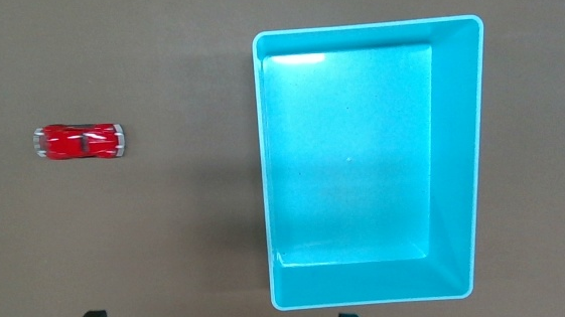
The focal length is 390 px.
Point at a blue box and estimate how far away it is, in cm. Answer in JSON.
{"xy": [369, 107], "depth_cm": 51.7}
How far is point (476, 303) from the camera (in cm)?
56.7
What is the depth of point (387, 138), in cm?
52.5
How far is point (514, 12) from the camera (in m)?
0.491
